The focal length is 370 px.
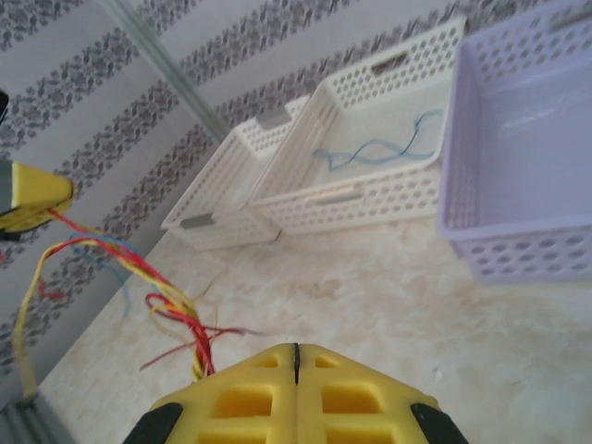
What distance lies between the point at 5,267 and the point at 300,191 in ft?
1.974

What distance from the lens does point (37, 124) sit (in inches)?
27.51

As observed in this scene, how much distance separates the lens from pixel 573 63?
1.404 feet

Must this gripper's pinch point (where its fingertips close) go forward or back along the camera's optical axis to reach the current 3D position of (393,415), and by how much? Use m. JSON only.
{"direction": "back", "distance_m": 0.034}

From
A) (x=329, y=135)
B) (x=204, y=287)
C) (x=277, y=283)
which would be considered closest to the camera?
(x=277, y=283)

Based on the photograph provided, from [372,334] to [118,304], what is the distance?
0.542m

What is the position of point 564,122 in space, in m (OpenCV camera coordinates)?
(0.283, -0.109, 0.379)

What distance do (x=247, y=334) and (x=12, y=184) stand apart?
0.907 feet

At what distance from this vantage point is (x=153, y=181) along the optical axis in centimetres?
86.3

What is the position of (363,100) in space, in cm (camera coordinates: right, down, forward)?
(12.3, -22.8, 66.0)

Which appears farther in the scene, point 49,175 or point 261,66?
point 261,66

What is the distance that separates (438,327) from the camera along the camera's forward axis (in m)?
0.306

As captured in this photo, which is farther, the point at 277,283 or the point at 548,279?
the point at 277,283

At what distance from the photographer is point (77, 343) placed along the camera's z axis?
67.4 centimetres

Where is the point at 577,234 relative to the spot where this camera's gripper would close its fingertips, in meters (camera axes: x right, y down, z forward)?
(0.176, -0.030, 0.133)

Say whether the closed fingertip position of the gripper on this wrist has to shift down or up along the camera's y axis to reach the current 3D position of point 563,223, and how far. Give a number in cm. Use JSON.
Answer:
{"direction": "up", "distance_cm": 3.7}

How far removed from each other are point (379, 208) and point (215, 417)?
367 mm

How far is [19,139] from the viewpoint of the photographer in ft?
2.230

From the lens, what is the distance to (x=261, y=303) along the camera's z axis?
45.8cm

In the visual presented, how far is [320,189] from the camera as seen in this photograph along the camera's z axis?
0.405 metres

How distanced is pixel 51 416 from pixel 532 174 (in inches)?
28.57

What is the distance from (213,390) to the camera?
0.068 m

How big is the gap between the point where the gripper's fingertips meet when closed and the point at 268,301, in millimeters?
365

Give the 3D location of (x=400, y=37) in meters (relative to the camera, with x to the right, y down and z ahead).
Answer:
(0.170, -0.306, 0.586)

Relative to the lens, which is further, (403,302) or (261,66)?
(261,66)

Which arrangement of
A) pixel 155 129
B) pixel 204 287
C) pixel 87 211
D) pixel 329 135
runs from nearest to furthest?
pixel 204 287
pixel 329 135
pixel 87 211
pixel 155 129

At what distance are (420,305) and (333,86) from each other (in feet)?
1.548
